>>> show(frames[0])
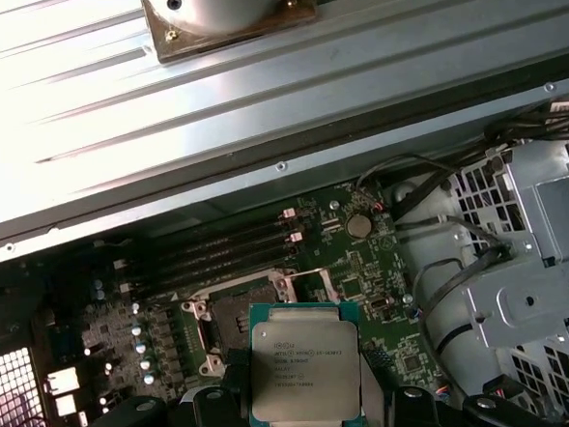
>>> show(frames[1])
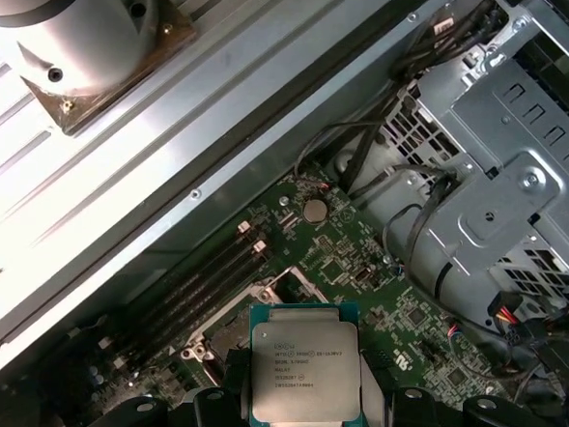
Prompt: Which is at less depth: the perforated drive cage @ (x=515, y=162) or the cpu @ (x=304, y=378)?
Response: cpu

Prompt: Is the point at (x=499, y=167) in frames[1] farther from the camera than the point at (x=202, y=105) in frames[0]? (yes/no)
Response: no

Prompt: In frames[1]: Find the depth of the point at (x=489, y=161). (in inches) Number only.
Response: 9.8

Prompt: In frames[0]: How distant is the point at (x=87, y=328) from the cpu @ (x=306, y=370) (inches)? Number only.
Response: 10.1

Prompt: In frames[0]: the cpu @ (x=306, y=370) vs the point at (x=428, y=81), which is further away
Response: point at (x=428, y=81)

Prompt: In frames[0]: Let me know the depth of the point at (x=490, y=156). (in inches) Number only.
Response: 10.6

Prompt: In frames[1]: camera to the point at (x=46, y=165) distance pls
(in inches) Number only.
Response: 13.7

